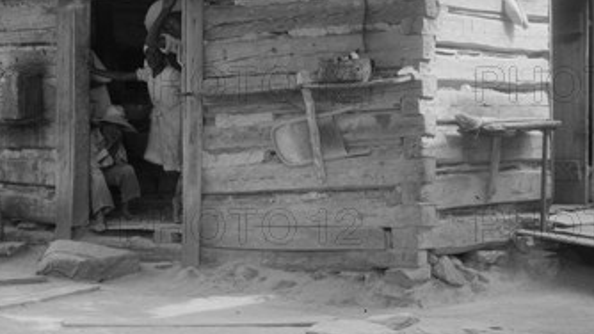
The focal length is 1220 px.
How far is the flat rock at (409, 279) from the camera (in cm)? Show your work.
Edge pixels: (382, 279), (431, 277)
Real size ≈ 40.0 cm
Size in the image = sqrt((431 - 382)^2 + (279 - 277)^2) = 49 px
Distance from the camera = focal length * real size / size in the image = 1220 * 40.0 / 49 = 995.9 cm
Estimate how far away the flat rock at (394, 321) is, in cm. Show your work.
Edge pixels: (370, 321), (418, 317)
Real size ≈ 35.3 cm
Size in the image = sqrt((418 - 370)^2 + (321 - 317)^2) = 48 px
Distance from the camera = focal length * real size / size in the image = 1220 * 35.3 / 48 = 897.2 cm
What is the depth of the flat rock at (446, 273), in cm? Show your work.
Edge pixels: (431, 258), (467, 284)
Real size ≈ 36.9 cm
Size in the image = sqrt((467 - 431)^2 + (284 - 258)^2) = 44 px
Distance from the camera = focal length * real size / size in the image = 1220 * 36.9 / 44 = 1023.1 cm
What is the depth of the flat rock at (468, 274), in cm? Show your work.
Edge pixels: (450, 259), (488, 286)
Real size ≈ 40.1 cm
Size in the image = sqrt((488 - 450)^2 + (286 - 259)^2) = 47 px
Distance from the camera = focal length * real size / size in the image = 1220 * 40.1 / 47 = 1040.9 cm
